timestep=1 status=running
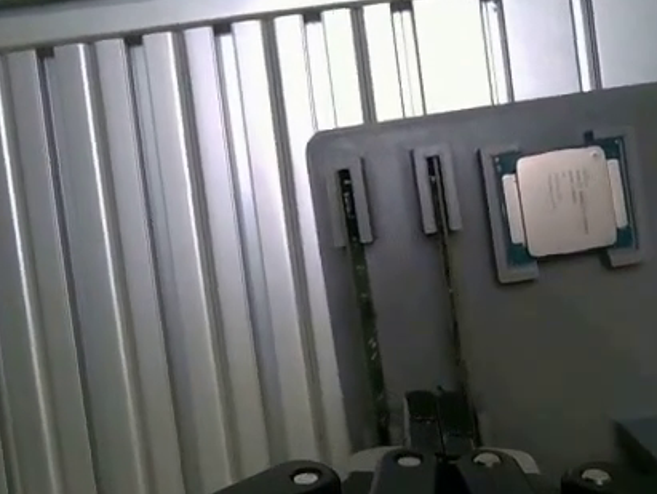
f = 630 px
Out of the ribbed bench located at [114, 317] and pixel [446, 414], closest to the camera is pixel [446, 414].
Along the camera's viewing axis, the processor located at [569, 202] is 10 inches out.
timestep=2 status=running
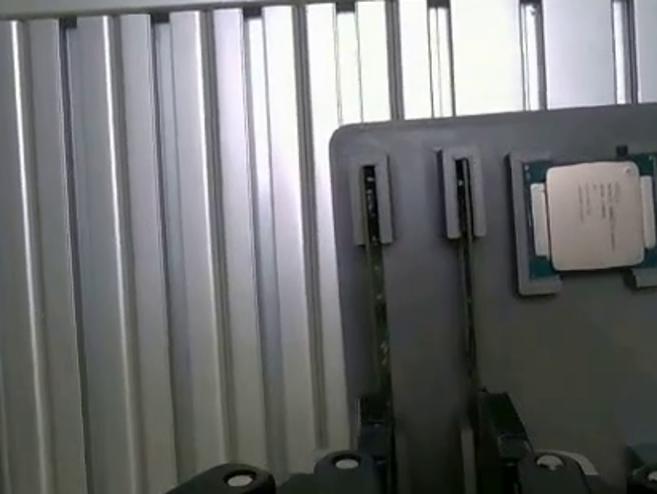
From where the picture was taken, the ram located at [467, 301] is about 10 inches away.
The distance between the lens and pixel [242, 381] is 11 inches.
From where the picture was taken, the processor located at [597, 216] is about 9 inches away.
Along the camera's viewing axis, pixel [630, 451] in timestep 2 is 10 inches out.
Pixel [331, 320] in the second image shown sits 11 inches from the camera.
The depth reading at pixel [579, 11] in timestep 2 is 10 inches.
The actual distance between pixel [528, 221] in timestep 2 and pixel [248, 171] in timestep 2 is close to 5 inches.
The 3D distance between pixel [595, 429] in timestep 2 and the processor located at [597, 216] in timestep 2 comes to 4 inches.
